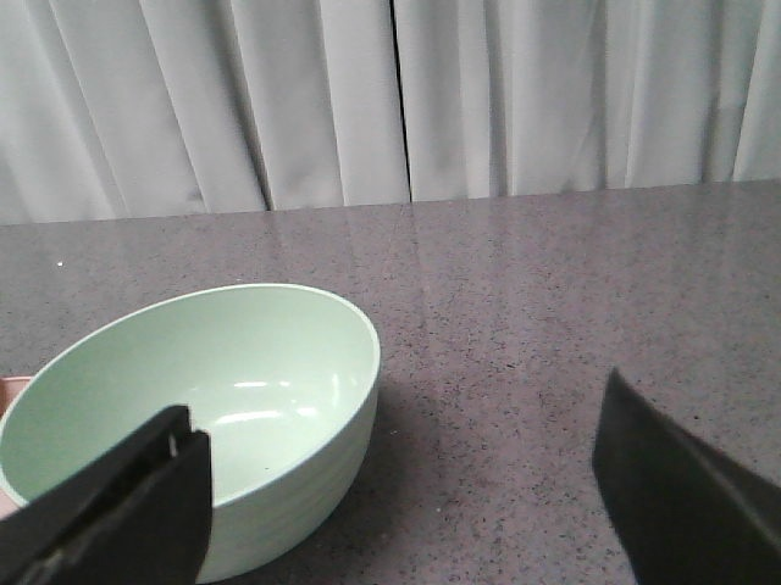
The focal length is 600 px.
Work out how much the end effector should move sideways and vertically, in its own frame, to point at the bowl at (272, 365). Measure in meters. 0.084 meters to the left / 0.131 meters down
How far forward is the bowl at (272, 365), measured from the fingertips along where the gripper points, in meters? 0.270 meters
